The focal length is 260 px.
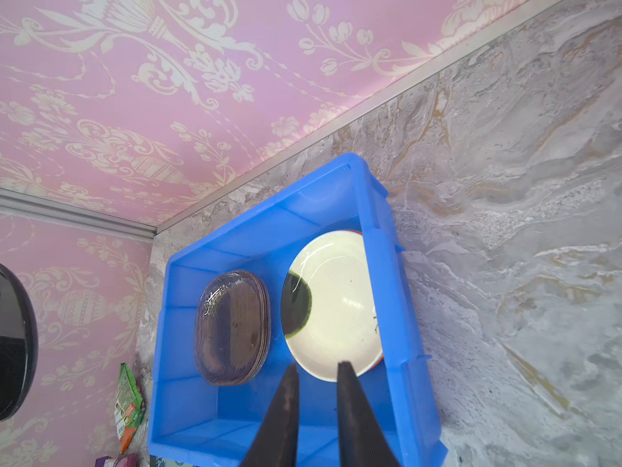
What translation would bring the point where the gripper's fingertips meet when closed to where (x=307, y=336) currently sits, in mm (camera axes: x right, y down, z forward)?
(-4, 65, 216)

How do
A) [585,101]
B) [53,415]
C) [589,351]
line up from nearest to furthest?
[589,351] → [585,101] → [53,415]

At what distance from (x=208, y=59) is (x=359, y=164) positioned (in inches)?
9.55

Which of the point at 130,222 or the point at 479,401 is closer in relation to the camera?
the point at 479,401

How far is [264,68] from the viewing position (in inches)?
13.24

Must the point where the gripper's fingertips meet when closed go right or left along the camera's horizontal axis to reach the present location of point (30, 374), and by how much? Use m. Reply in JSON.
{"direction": "left", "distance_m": 0.261}

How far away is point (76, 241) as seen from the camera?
26.92 inches

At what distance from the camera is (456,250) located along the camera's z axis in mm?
253

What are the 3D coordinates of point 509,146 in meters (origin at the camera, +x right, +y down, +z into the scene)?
(0.188, -0.077, 0.243)

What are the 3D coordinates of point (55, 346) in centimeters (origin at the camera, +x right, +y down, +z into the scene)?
(-58.3, 24.0, 61.5)

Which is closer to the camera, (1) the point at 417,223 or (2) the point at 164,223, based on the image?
(1) the point at 417,223

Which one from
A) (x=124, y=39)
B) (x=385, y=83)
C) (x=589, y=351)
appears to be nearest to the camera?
(x=589, y=351)

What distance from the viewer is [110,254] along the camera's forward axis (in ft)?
2.410

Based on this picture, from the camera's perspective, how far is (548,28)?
24.1cm

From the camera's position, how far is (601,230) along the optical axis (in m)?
0.192

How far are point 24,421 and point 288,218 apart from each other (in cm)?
71.8

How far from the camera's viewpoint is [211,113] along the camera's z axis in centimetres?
40.4

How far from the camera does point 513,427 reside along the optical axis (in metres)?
0.202

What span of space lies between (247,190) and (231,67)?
0.694 ft

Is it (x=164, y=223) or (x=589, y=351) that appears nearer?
(x=589, y=351)

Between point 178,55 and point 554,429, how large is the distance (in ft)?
1.612

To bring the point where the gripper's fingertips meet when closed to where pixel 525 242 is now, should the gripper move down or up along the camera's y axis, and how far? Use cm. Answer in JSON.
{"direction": "up", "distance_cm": 4.2}

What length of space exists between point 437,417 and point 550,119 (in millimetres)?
264

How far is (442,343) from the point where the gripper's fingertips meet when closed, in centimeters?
19.8

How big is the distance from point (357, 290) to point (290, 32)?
28.5 centimetres

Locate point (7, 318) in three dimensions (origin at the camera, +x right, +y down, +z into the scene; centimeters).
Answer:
(-28.1, 7.4, 25.1)

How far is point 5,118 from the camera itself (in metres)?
0.402
